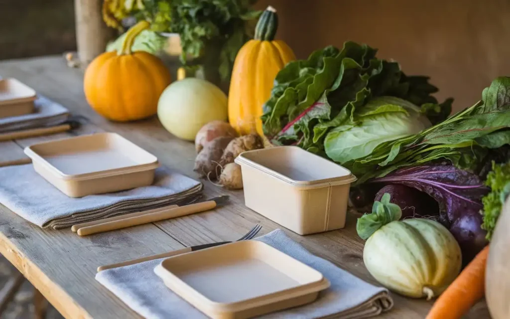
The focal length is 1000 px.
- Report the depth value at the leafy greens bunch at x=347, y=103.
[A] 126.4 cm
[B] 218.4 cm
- [A]
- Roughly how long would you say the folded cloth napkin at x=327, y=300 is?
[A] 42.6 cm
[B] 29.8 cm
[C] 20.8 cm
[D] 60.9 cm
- [B]
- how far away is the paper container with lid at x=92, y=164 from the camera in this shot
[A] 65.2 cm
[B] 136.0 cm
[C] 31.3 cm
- [B]
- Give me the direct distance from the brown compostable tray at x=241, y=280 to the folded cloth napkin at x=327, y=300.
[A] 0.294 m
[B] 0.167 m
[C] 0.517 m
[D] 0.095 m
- [D]
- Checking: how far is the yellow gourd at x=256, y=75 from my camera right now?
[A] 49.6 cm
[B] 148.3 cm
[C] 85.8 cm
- [B]
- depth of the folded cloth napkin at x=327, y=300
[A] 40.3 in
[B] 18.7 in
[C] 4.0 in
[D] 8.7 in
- [A]
